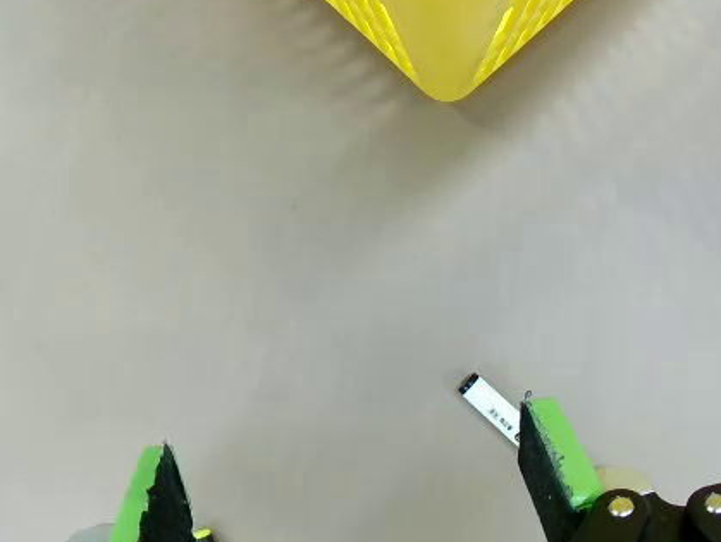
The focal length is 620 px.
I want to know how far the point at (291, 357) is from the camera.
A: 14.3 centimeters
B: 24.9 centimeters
B

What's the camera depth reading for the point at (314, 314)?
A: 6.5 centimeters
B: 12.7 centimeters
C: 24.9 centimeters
C

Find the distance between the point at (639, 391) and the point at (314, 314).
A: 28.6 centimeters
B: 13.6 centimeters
B

